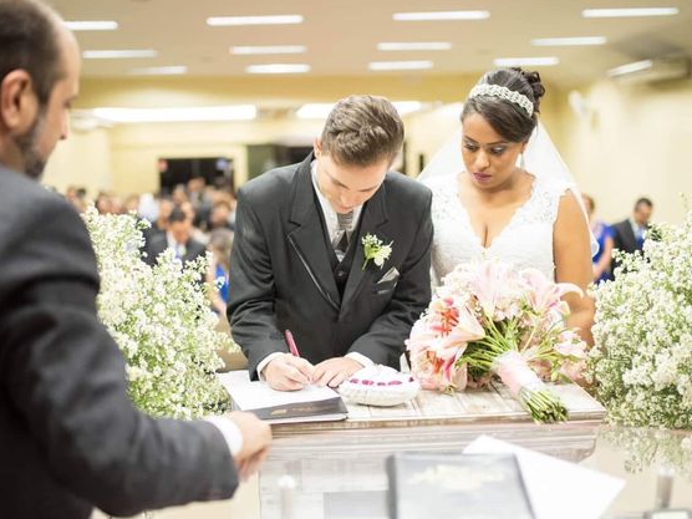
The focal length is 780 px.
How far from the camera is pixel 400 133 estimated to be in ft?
7.69

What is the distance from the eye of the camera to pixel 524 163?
3180 mm

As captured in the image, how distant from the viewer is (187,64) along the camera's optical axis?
17055mm

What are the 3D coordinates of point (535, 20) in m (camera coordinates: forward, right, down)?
(12.43, 3.00, -3.78)

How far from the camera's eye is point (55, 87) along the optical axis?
3.57 ft

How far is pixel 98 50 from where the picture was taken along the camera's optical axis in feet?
48.2

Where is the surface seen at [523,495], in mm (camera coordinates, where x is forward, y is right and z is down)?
(1306, 298, 397)

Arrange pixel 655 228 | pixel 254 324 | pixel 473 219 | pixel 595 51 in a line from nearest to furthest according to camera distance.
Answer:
1. pixel 655 228
2. pixel 254 324
3. pixel 473 219
4. pixel 595 51

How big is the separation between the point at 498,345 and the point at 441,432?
14.6 inches

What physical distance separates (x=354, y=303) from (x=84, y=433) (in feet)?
5.38

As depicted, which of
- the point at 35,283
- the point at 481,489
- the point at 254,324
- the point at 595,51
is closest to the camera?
the point at 35,283

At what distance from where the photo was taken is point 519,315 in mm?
1982

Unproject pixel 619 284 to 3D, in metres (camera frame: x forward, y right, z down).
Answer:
(2.05, 0.72, 0.07)

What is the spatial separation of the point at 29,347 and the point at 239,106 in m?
21.8

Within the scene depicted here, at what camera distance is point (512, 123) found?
8.50ft

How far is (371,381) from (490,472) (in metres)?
0.57

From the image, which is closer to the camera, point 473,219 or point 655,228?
point 655,228

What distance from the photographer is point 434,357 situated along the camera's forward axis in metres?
1.99

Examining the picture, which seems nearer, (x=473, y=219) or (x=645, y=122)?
(x=473, y=219)

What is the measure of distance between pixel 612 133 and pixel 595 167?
1351 mm

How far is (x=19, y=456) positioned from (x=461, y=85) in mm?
20877

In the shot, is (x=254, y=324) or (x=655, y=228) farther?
(x=254, y=324)

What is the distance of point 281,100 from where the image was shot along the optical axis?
20884mm
